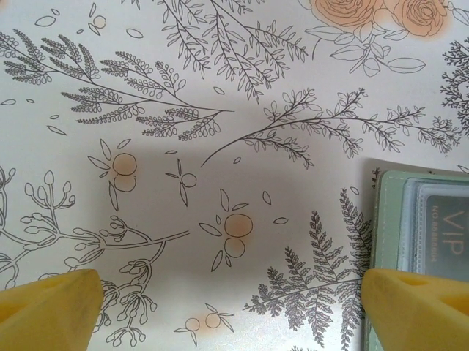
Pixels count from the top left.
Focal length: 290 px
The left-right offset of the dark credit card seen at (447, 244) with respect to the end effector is 9.3cm to the right.
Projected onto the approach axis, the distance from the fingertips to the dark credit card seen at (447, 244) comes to 3.2cm.
